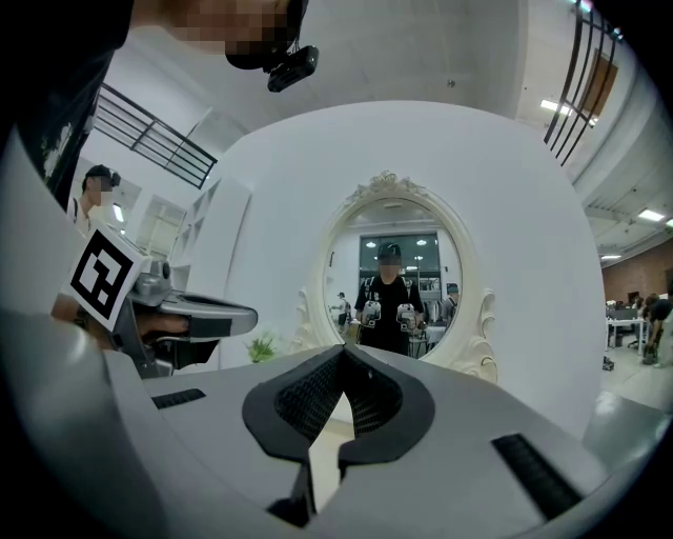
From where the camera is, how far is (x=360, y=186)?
1.756 feet

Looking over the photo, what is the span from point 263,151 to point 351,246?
1.397 m

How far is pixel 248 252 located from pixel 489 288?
3.346ft

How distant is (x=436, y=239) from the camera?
1.466 feet

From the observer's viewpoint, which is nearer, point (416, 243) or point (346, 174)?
point (416, 243)

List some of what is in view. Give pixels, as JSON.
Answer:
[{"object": "mirror", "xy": [394, 274]}]

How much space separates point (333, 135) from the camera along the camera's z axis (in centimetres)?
77.3

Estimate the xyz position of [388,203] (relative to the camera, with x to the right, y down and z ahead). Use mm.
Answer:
(167, -232, 531)

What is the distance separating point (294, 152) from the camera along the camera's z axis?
2.941ft

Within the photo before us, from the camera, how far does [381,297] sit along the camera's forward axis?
47.8cm

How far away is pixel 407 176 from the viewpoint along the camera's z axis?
50.5cm

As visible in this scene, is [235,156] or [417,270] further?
[235,156]

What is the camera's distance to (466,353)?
312 mm

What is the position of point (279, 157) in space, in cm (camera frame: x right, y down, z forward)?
(-45.3, -81.0, 97.6)

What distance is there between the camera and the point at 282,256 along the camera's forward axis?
2.178 feet

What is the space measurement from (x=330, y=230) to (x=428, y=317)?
0.428m

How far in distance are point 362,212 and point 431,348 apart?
1.635 feet
